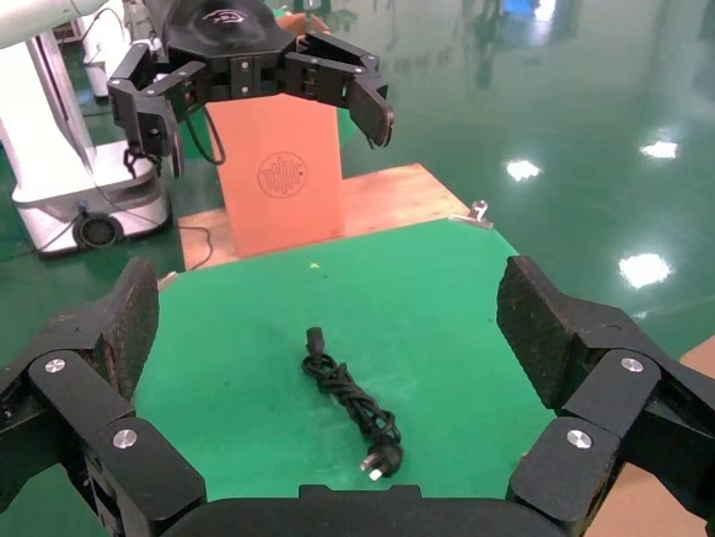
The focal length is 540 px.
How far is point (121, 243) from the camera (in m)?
1.735
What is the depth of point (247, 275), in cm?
74.1
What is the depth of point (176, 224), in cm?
171.3
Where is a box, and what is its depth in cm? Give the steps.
Position in the image: (277, 130)
Opposite edges: (221, 181), (339, 161)
Size in pixels = √((339 - 221)² + (181 - 161)²) = 120 px
Actual size ≈ 29.4 cm
Depth = focal length × actual size / size in pixels = 540 × 29.4 / 120 = 132.3 cm
